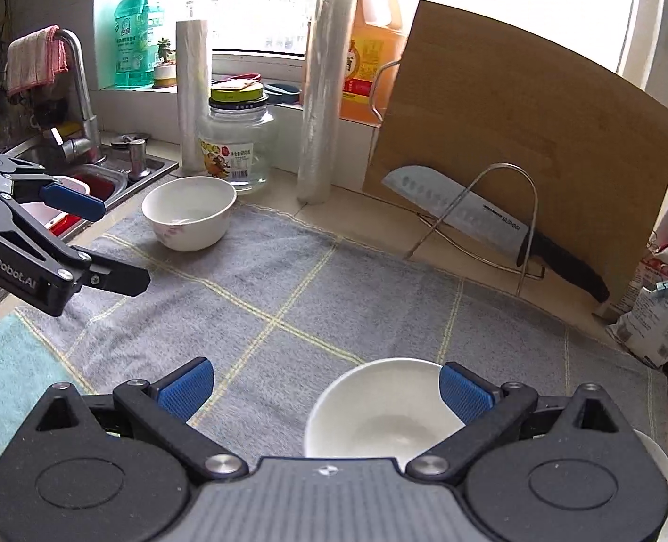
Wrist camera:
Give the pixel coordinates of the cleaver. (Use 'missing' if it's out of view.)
(458, 213)

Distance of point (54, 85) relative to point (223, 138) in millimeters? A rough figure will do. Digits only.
694

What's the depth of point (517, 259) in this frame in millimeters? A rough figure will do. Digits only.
363

